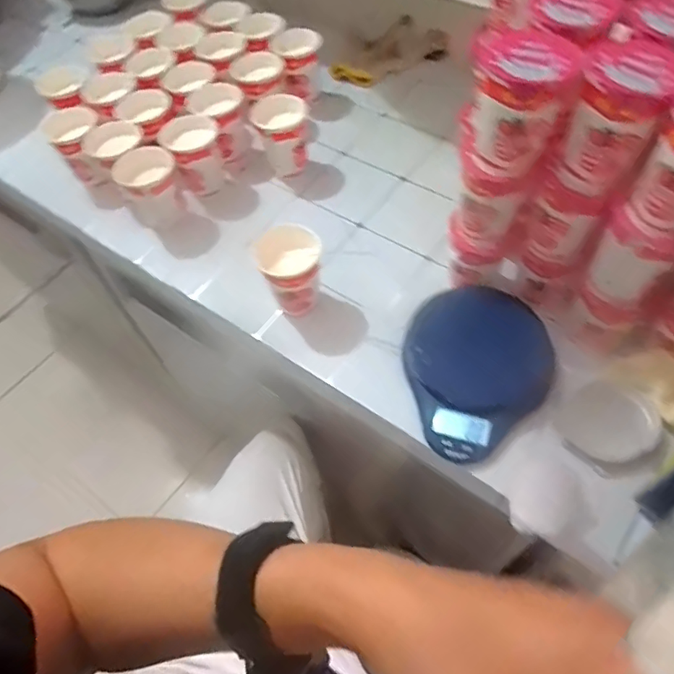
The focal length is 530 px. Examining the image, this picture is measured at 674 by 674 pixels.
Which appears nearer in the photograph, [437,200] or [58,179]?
[437,200]

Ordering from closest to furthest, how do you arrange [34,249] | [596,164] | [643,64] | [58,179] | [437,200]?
[643,64]
[596,164]
[437,200]
[58,179]
[34,249]

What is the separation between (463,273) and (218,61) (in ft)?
1.573

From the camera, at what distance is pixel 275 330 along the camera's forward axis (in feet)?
1.915

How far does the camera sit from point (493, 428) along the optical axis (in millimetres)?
496

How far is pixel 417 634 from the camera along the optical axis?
0.656ft

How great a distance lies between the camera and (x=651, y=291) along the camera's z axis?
44.6 cm

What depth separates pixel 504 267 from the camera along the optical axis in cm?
55.8

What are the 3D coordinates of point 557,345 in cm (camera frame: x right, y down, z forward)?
(22.1, 0.8, 53.2)

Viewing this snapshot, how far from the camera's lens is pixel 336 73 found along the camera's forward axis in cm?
83.5

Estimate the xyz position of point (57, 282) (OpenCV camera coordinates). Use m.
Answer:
(-0.886, -0.173, 1.683)

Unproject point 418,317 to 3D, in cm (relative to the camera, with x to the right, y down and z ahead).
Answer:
(8.3, -2.0, 54.1)

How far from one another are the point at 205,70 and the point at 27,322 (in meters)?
1.260

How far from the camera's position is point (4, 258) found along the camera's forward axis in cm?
152.7

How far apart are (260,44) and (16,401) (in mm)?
1331

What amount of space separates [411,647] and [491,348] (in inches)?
14.48

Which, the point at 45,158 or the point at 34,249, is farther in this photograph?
the point at 34,249

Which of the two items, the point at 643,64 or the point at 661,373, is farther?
the point at 661,373

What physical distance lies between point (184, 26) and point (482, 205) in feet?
2.041

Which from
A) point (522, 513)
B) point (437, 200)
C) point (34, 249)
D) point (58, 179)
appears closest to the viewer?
point (522, 513)

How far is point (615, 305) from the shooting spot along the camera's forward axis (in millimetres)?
458

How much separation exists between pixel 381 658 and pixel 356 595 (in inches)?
0.94

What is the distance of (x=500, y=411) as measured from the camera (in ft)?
1.649
